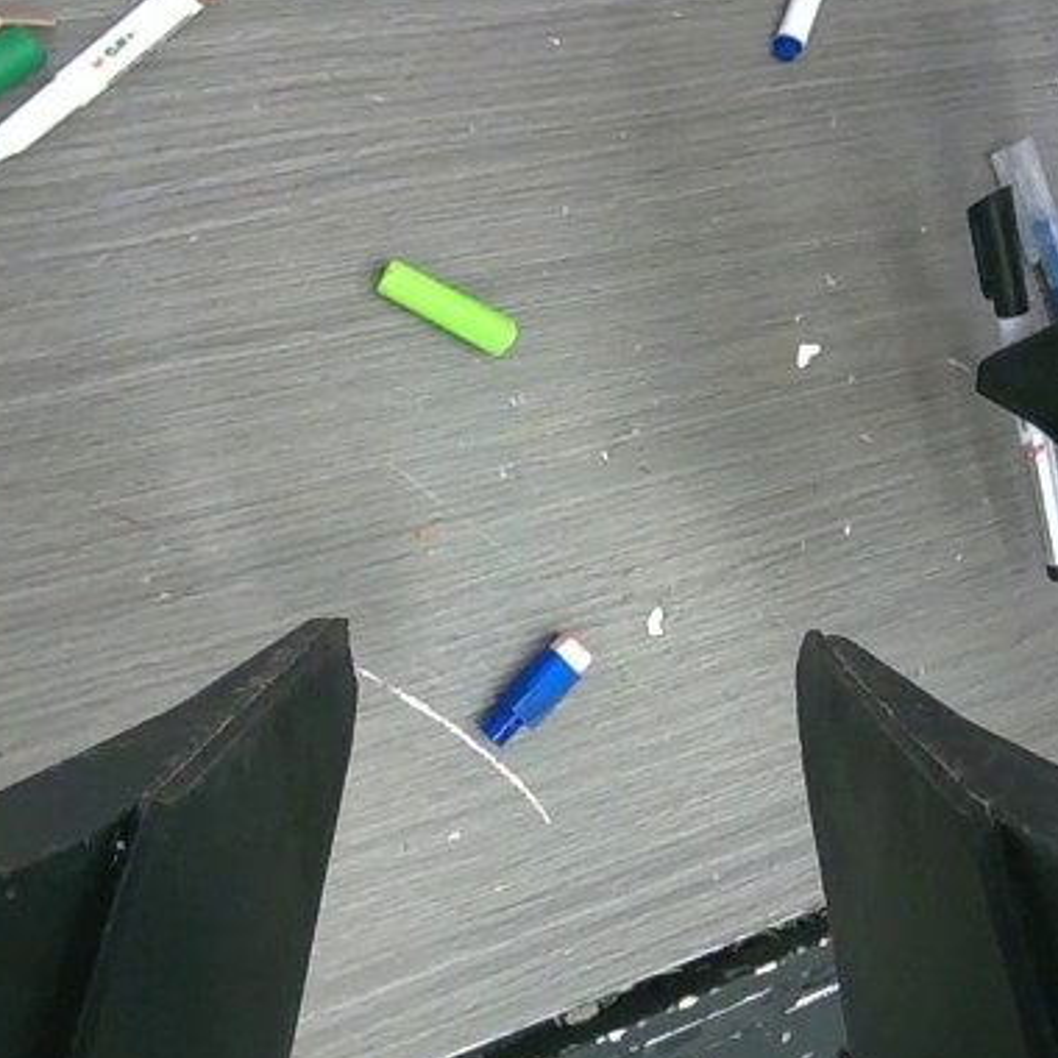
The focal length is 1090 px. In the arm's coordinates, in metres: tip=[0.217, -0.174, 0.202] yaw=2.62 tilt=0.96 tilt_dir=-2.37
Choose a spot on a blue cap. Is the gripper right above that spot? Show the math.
Blue cap: pixel (535, 689)
Going straight down, the gripper lands at: (348, 593)
Error right in the image ≈ 0.055 m
Error up in the image ≈ -0.028 m
Image right, in the arm's axes = (cos(yaw), sin(yaw)) = (cos(2.62), sin(2.62)) = (-0.867, 0.498)
Image up, in the arm's axes = (-sin(yaw), cos(yaw)) = (-0.498, -0.867)
Move = error right × image right + error up × image up = 0.055 × (-0.867, 0.498) + (-0.028) × (-0.498, -0.867) = (-0.034, 0.052) m
New position = tip + move = (0.217, -0.174) + (-0.034, 0.052) = (0.183, -0.122) m
Length of the move = √((-0.034)² + 0.052²) = 0.062 m
Lined up (within 0.02 m)? 0.062 ≥ 0.02, so no
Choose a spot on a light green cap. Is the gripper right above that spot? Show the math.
Light green cap: pixel (446, 310)
Going straight down, the gripper lands at: (348, 593)
Error right in the image ≈ 0.025 m
Error up in the image ≈ 0.083 m
Image right, in the arm's axes = (cos(yaw), sin(yaw)) = (cos(2.62), sin(2.62)) = (-0.867, 0.498)
Image up, in the arm's axes = (-sin(yaw), cos(yaw)) = (-0.498, -0.867)
Move = error right × image right + error up × image up = 0.025 × (-0.867, 0.498) + 0.083 × (-0.498, -0.867) = (-0.063, -0.060) m
New position = tip + move = (0.217, -0.174) + (-0.063, -0.060) = (0.154, -0.234) m
Length of the move = √((-0.063)² + (-0.060)²) = 0.087 m
Lined up (within 0.02 m)? 0.087 ≥ 0.02, so no
